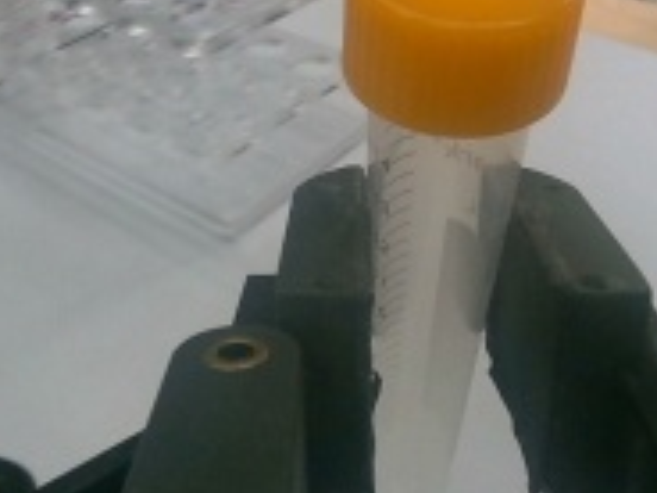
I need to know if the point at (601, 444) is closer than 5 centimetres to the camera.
No.
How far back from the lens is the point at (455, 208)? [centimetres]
7.0
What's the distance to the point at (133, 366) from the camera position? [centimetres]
22.4
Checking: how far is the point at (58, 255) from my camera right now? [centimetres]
26.0
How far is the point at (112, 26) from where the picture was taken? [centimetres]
24.2
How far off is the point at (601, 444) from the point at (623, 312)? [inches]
0.6
